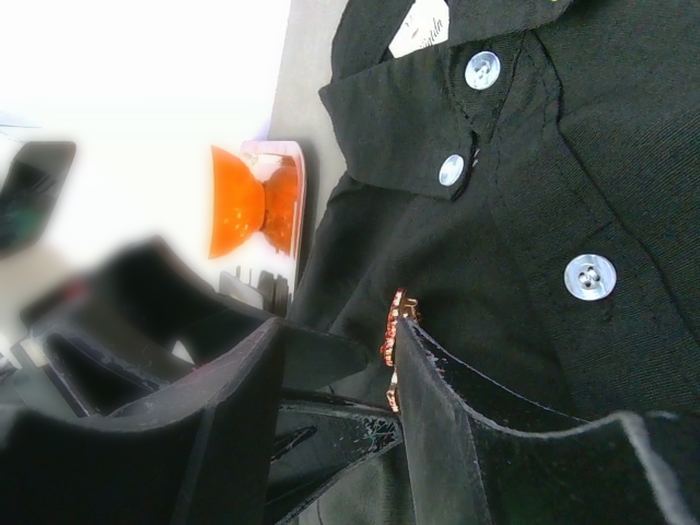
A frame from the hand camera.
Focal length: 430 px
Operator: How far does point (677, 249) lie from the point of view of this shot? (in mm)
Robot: 92 mm.
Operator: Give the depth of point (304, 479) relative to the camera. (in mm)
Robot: 157 mm.
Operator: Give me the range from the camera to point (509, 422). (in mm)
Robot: 66 mm.
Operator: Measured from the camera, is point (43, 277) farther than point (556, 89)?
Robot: Yes.
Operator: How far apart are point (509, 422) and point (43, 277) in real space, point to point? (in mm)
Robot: 172 mm.
